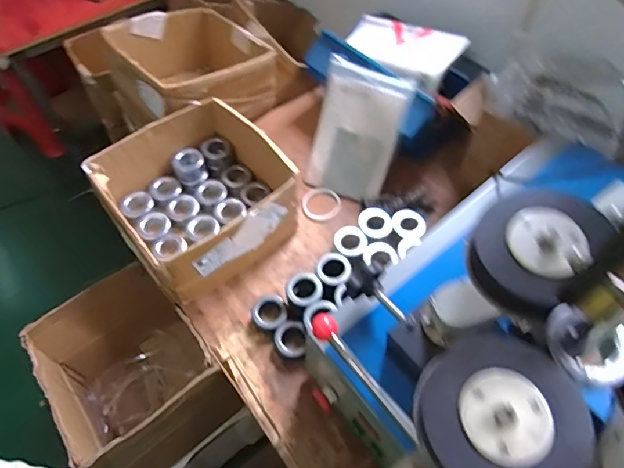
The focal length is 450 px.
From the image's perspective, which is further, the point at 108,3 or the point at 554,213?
the point at 108,3

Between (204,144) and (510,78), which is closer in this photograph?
(510,78)

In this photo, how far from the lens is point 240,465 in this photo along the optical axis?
1.286m

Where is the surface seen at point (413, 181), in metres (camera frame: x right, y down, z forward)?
(0.236, -0.122, 1.055)

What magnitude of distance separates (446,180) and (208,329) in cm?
62.3

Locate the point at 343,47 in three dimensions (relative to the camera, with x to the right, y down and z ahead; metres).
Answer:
(0.072, -0.423, 1.026)

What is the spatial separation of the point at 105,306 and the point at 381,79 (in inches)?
30.28

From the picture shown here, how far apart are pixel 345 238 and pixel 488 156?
353 millimetres

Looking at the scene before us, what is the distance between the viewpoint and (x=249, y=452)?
4.263 ft

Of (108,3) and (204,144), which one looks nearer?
(204,144)

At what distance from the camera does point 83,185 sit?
1875mm

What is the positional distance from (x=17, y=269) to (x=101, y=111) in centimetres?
84.7

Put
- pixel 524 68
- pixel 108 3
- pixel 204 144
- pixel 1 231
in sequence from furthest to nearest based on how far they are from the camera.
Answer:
pixel 1 231
pixel 108 3
pixel 204 144
pixel 524 68

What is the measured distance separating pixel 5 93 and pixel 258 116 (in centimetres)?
163.5

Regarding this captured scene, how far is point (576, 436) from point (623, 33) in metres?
0.678

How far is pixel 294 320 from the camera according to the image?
2.753ft

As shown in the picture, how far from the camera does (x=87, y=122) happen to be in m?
1.920

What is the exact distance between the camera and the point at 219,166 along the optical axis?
3.421ft

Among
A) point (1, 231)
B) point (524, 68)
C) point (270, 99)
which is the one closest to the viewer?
point (524, 68)

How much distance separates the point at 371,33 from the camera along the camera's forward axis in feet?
3.507

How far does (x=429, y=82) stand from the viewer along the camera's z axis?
94.9 centimetres

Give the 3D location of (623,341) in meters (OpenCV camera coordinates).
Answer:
(0.272, 0.094, 0.403)

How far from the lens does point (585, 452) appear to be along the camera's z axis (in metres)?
0.363
